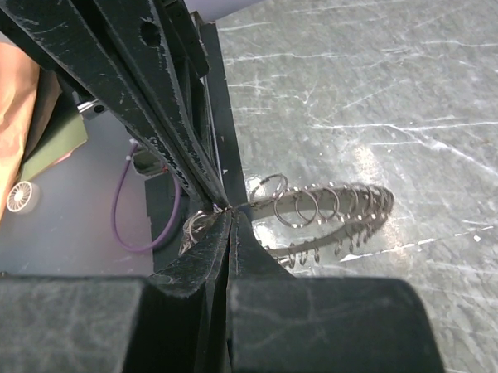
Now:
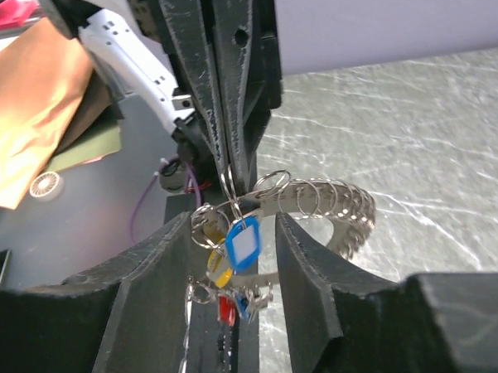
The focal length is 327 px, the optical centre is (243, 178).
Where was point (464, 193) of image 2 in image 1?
[481, 101]
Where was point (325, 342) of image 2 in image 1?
on the gripper
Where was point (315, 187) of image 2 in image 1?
moved
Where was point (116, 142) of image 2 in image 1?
[82, 133]
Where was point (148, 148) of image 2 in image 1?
[116, 131]
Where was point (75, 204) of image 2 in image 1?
[56, 209]
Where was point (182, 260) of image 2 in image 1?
on the gripper
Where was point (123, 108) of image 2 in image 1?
hidden
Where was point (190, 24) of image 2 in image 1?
moved
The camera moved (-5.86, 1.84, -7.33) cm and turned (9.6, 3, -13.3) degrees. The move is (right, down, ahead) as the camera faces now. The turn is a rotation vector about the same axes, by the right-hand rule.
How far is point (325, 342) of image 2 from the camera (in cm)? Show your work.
Match in image 1: it moves with the camera, so can't triangulate
Estimated depth ~ 5.9 cm
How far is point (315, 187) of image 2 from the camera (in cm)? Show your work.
Match in image 1: it moved, so can't triangulate
Estimated depth ~ 17.0 cm
